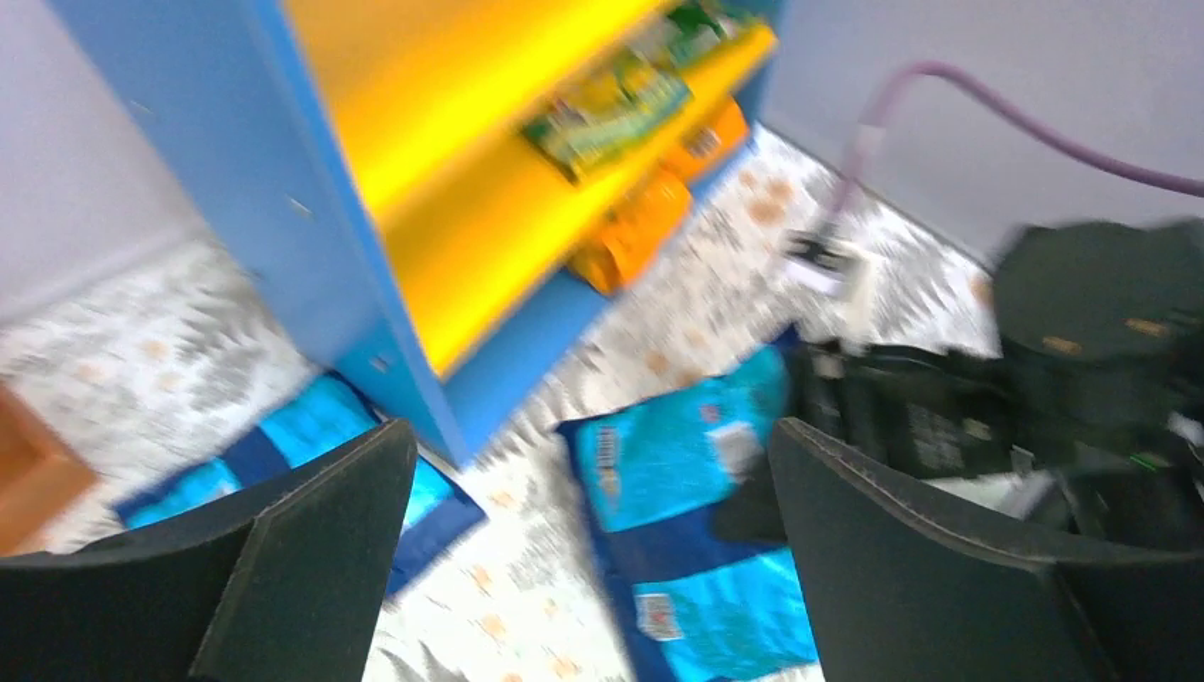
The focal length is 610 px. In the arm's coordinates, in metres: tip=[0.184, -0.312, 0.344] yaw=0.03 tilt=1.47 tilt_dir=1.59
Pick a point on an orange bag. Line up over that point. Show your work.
Orange bag: at (612, 259)
Where the gripper would land: (585, 644)
Gap right in the image ≈ 0.019 m
Gap up in the image ≈ 0.306 m
Image right, in the arm's axes = (cos(yaw), sin(yaw)) = (cos(0.03), sin(0.03)) = (1.000, 0.030)
Image up, in the arm's axes = (-sin(yaw), cos(yaw)) = (-0.030, 1.000)
Move = gap right × image right + gap up × image up = 0.019 × (1.000, 0.030) + 0.306 × (-0.030, 1.000) = (0.010, 0.307) m
Target = tip + move = (0.184, -0.312) + (0.010, 0.307) = (0.194, -0.005) m
Distance to move = √(0.010² + 0.307²) = 0.307 m
Lined up before moving (within 0.02 m)? 0.307 ≥ 0.02, so no
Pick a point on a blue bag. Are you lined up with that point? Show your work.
Blue bag: at (328, 415)
Where the gripper would land: (585, 644)
Gap right in the image ≈ -0.203 m
Gap up in the image ≈ 0.156 m
Image right, in the arm's axes = (cos(yaw), sin(yaw)) = (cos(0.03), sin(0.03)) = (1.000, 0.030)
Image up, in the arm's axes = (-sin(yaw), cos(yaw)) = (-0.030, 1.000)
Move = gap right × image right + gap up × image up = -0.203 × (1.000, 0.030) + 0.156 × (-0.030, 1.000) = (-0.208, 0.150) m
Target = tip + move = (0.184, -0.312) + (-0.208, 0.150) = (-0.024, -0.162) m
Distance to move = √((-0.208)² + 0.150²) = 0.256 m
Lined up (within 0.02 m)? 0.256 ≥ 0.02, so no
